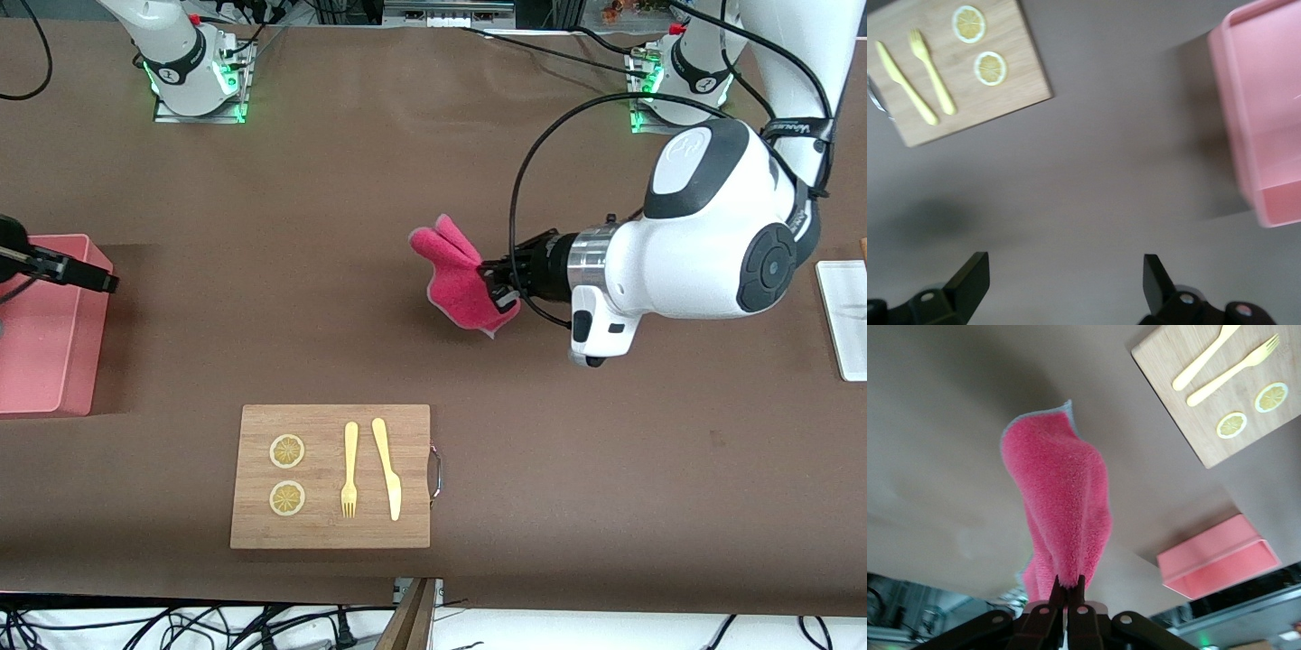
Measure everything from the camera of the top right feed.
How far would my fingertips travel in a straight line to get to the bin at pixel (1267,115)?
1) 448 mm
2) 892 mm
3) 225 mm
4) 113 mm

1

